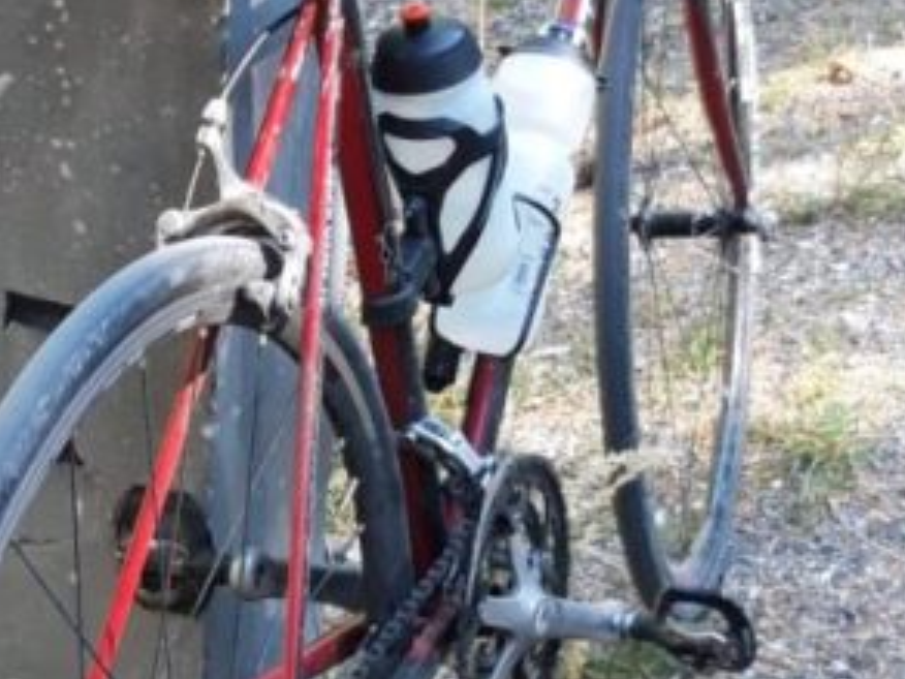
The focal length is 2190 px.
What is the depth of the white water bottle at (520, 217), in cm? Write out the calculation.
Edges: (556, 41), (481, 354)
Real span ~ 38.0 cm
Span in pixels = sqrt((556 - 481)**2 + (354 - 41)**2) = 322 px
Depth = focal length * real span / span in pixels = 2190 * 38.0 / 322 = 258.4 cm
